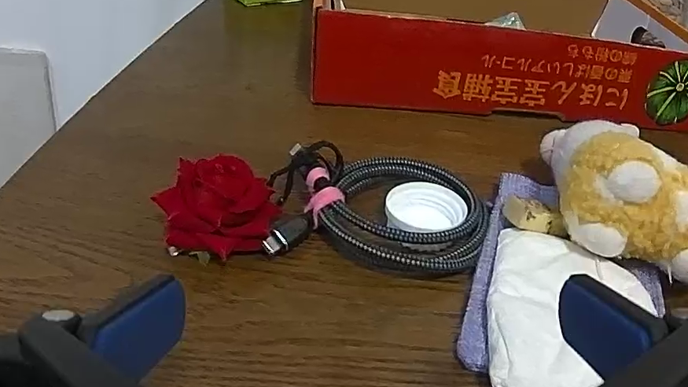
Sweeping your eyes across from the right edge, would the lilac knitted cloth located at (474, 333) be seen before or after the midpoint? before
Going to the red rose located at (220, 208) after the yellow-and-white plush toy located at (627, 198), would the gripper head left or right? left
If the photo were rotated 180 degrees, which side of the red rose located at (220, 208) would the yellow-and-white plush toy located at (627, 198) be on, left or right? left
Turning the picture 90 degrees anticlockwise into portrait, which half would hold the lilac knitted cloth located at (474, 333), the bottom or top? top
